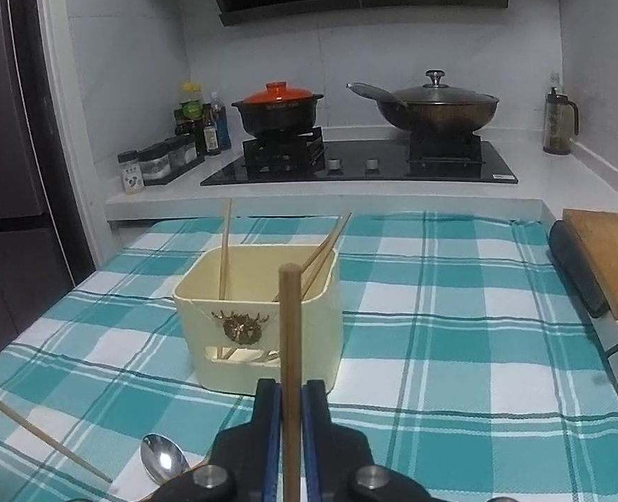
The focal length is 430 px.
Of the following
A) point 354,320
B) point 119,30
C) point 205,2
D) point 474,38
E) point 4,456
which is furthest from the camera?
point 205,2

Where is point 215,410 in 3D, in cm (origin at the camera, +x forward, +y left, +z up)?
(43.4, 10.0, -17.1)

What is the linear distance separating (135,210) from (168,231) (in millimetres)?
151

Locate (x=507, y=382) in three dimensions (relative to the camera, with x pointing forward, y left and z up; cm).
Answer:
(42.2, -21.9, -14.0)

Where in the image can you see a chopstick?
(292,423)

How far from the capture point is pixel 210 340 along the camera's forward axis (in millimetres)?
428

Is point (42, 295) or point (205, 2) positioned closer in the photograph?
point (42, 295)

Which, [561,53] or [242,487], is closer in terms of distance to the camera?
[242,487]

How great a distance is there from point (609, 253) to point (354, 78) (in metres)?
1.010

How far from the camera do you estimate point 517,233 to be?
0.754 metres

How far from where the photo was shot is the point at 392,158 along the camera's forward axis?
108.3 cm

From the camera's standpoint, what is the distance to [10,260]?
1156 mm

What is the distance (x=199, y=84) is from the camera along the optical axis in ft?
4.653

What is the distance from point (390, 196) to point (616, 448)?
63.0 cm

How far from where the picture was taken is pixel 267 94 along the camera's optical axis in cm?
109.8

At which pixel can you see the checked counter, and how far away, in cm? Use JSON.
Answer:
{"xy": [471, 353], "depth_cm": 47.2}

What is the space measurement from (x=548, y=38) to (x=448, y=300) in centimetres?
103.9

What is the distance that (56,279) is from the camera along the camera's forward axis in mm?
1118

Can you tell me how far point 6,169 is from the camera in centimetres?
100.2
